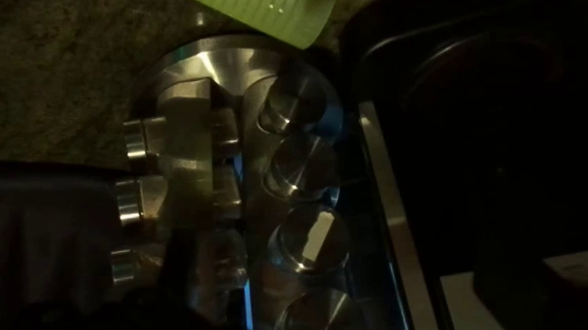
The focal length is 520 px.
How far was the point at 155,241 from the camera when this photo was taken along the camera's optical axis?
353mm

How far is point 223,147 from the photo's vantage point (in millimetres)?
405

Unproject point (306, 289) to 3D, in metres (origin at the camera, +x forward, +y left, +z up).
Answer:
(0.318, -0.008, -0.077)

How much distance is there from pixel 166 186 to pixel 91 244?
238 millimetres

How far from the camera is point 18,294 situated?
56.0 centimetres

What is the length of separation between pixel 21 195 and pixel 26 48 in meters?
0.197

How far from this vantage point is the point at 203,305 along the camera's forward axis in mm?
315

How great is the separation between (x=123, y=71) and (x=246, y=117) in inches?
4.59

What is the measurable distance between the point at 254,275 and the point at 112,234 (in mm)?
265

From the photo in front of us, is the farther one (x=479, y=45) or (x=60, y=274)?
(x=60, y=274)

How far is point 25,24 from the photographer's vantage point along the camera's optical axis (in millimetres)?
385

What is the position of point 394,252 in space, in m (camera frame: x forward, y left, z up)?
(0.340, -0.064, -0.057)

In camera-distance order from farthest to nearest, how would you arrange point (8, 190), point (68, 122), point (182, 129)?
point (8, 190) → point (68, 122) → point (182, 129)

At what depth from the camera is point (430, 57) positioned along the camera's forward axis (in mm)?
414

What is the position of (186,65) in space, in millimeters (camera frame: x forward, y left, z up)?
(414, 87, 80)

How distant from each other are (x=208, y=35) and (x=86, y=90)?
0.123m

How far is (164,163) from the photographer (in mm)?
380

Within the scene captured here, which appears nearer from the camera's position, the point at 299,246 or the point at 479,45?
the point at 299,246

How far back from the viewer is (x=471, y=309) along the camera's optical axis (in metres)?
0.282

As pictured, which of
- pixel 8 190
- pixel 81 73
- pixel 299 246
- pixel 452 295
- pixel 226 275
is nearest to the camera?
pixel 452 295

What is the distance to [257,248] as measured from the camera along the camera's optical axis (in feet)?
1.160

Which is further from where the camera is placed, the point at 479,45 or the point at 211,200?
the point at 479,45

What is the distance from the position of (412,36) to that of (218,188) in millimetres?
181
